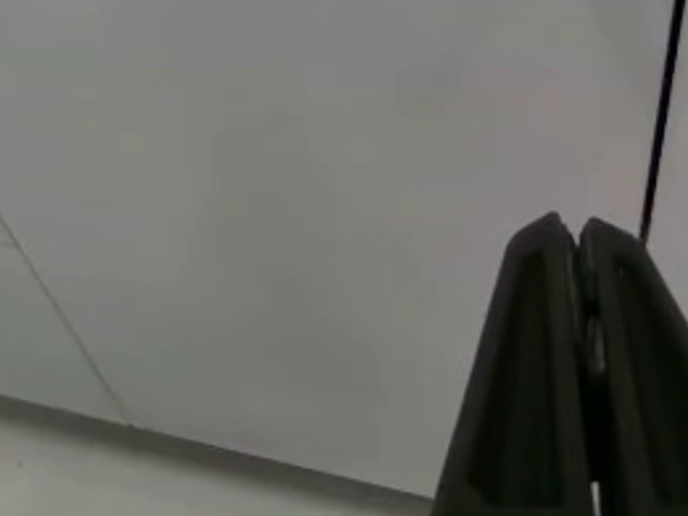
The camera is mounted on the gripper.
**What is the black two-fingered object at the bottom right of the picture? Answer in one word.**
gripper

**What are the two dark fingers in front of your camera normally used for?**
grasping and holding objects

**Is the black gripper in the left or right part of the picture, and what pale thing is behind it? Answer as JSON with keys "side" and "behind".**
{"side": "right", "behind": "flat pale grey surface"}

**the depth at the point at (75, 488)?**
81.3 cm

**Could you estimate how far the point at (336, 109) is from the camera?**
34.8 cm

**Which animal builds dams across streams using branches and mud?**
the beaver

